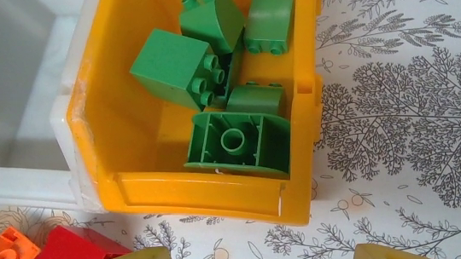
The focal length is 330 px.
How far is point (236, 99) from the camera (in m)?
0.204
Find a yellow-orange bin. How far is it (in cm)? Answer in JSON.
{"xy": [131, 135], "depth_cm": 20.4}
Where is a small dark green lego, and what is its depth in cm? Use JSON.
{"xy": [211, 19], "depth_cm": 20.2}
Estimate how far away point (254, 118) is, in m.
0.186
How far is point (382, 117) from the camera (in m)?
0.219
